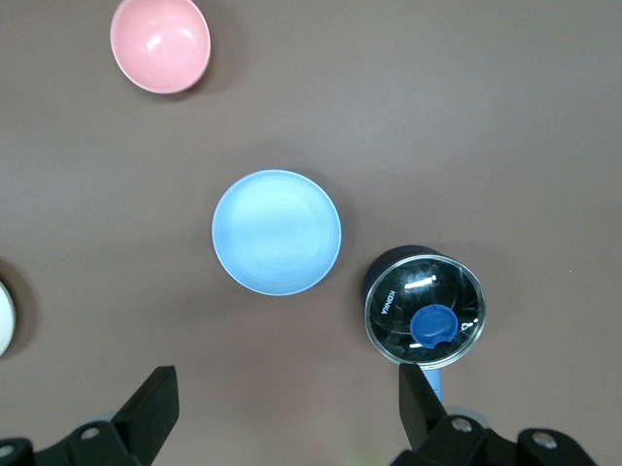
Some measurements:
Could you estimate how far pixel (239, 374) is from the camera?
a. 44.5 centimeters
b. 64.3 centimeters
b
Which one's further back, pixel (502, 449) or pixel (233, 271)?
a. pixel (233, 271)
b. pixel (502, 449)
a
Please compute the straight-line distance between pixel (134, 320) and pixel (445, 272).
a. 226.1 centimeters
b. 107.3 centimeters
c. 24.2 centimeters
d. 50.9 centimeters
d
